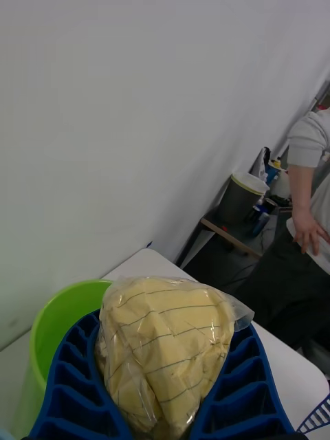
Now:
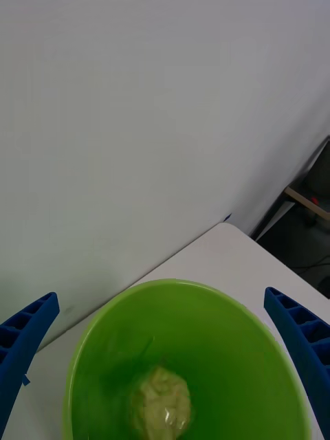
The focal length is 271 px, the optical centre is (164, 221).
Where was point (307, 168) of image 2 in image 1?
[218, 202]
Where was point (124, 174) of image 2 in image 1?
[62, 210]
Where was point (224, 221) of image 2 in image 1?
[147, 247]
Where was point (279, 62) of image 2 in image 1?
[171, 133]
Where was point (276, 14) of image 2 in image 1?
[162, 109]
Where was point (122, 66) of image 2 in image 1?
[62, 146]
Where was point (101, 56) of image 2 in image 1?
[50, 142]
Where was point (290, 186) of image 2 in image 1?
[204, 217]
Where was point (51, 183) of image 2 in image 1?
[12, 216]
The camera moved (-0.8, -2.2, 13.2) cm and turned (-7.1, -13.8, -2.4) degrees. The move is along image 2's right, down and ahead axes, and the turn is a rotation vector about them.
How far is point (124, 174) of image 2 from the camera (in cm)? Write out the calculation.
Same point in image 1: (62, 210)
Lens distortion: small
Corrected for the turn = (62, 210) rotated by (7.1, 13.8, 2.4) degrees = (132, 175)
Shift in x = 132 - 124 = 8 px, too small to triangulate
Depth by eye ≈ 27.0 cm
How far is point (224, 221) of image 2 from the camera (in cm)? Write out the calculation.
Same point in image 1: (147, 247)
Lens distortion: small
Corrected for the turn = (147, 247) rotated by (7.1, 13.8, 2.4) degrees = (212, 214)
Shift in x = 212 - 224 = -12 px
Pixels from centre = 212 - 164 = 48 px
Depth = (focal length · move right - pixels from centre · move ahead) / shift = (271 · (-0.8) - 48 · 13.2) / (-12) = (-216.8 - 633.6) / (-12) = -850.4 / (-12) = 70.9 cm
